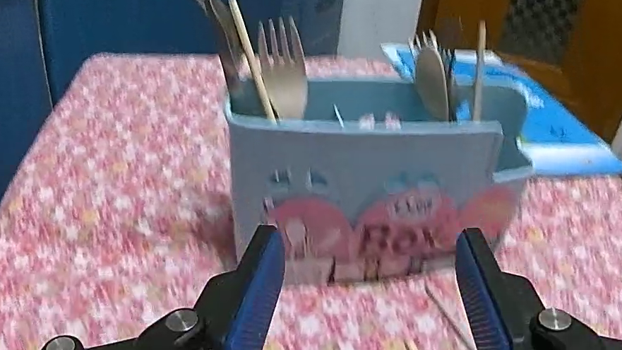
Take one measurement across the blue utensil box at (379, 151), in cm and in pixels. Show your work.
Real size ≈ 12.6 cm
Edges: (374, 78), (389, 277)
Apparent size = √((389 - 374)² + (277 - 78)²) = 200 px
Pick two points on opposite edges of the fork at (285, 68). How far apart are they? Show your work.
Real size ≈ 2.5 cm
Edges: (261, 74), (304, 65)
Apparent size = √((304 - 261)² + (74 - 65)²) = 44 px
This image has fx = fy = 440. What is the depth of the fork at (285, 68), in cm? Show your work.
Distance from the camera = focal length · real size / apparent size = 440 · 2.5 / 44 = 25.0 cm
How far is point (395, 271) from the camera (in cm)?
26.7
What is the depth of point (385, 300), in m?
0.250
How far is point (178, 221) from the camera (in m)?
0.275
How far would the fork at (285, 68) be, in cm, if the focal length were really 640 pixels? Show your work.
Distance from the camera = focal length · real size / apparent size = 640 · 2.5 / 44 = 36.4 cm
